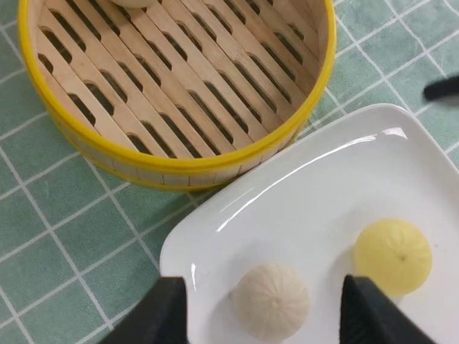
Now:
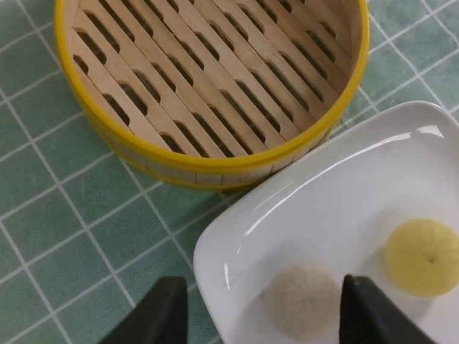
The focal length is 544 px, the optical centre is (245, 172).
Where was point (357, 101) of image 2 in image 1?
[325, 103]
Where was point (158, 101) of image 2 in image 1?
[124, 100]
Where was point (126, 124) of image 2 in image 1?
[92, 124]
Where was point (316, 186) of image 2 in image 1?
[284, 187]
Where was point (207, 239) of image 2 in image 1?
[175, 241]
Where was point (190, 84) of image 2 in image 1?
[158, 84]
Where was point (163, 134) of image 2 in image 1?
[129, 135]
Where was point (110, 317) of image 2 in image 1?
[75, 319]
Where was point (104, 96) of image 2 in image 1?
[69, 95]
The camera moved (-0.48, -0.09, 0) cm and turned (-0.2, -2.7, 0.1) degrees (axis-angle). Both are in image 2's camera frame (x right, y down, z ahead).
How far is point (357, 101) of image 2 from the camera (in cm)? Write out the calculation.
Match in image 1: (325, 103)
Lens distortion: small
With the camera's turn undone = (325, 103) rotated by (0.2, 2.7, -0.1) degrees = (351, 100)
Shift in x = 351 − 357 = -6 px, too small to triangulate
Depth by eye ≈ 44.6 cm
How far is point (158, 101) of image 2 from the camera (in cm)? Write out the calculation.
Match in image 1: (124, 100)
Lens distortion: small
With the camera's turn undone = (124, 100) rotated by (0.2, 2.7, -0.1) degrees = (150, 99)
Shift in x = 150 − 158 = -8 px, too small to triangulate
Depth by eye ≈ 41.1 cm
